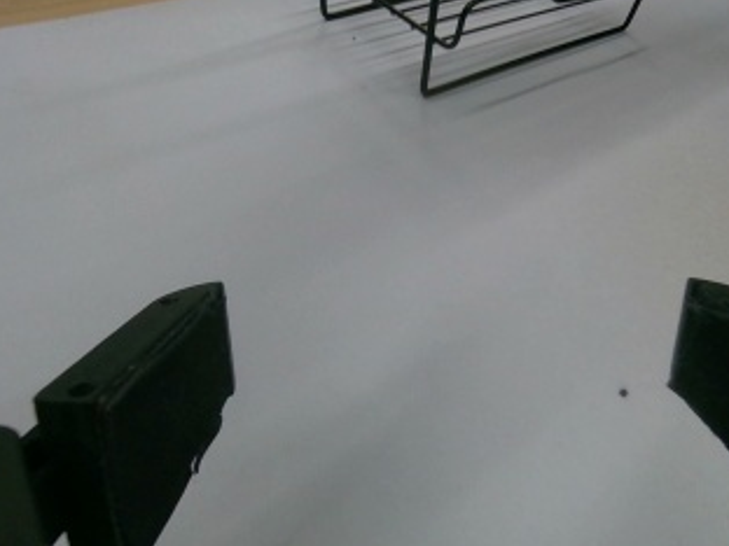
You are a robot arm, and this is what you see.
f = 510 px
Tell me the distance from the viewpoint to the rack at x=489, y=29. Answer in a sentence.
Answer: From the lens, the rack at x=489, y=29 is about 34.8 centimetres away.
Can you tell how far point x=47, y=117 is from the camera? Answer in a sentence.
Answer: Measured from the camera, point x=47, y=117 is 25.7 centimetres away.
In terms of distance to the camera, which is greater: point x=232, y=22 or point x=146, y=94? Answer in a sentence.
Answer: Of the two, point x=232, y=22 and point x=146, y=94, the farther is point x=232, y=22.
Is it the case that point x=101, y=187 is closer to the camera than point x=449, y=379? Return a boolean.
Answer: false
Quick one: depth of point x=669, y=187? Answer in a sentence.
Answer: The distance between the lens and point x=669, y=187 is 24.7 centimetres.
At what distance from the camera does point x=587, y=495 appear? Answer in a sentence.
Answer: Point x=587, y=495 has a depth from the camera of 15.0 centimetres.
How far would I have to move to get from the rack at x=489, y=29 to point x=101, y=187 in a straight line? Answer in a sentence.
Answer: The straight-line distance between the rack at x=489, y=29 and point x=101, y=187 is 27.0 centimetres.
